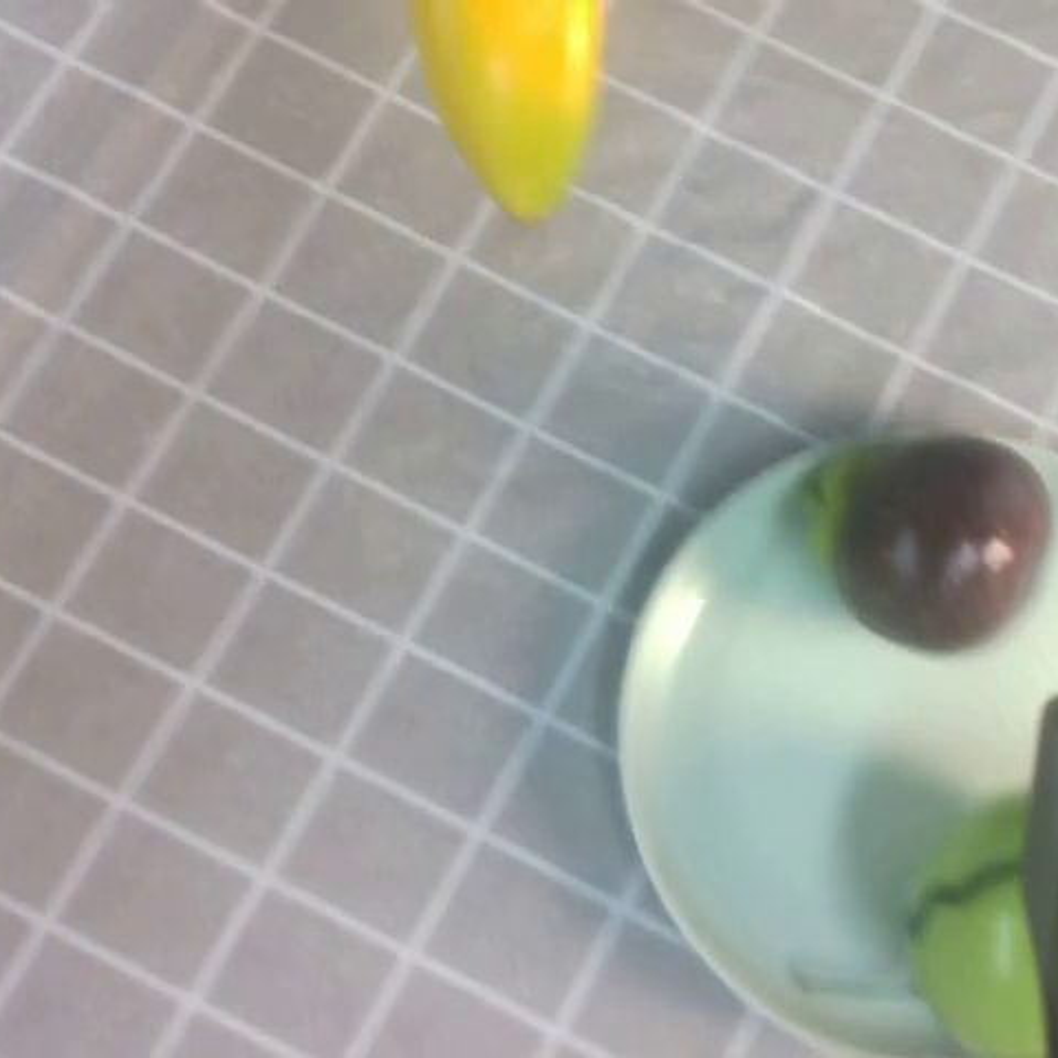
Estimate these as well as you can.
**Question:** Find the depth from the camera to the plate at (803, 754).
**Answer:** 41.0 cm

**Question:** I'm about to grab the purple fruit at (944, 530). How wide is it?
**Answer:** 6.0 cm

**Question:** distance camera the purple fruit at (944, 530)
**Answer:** 37.3 cm

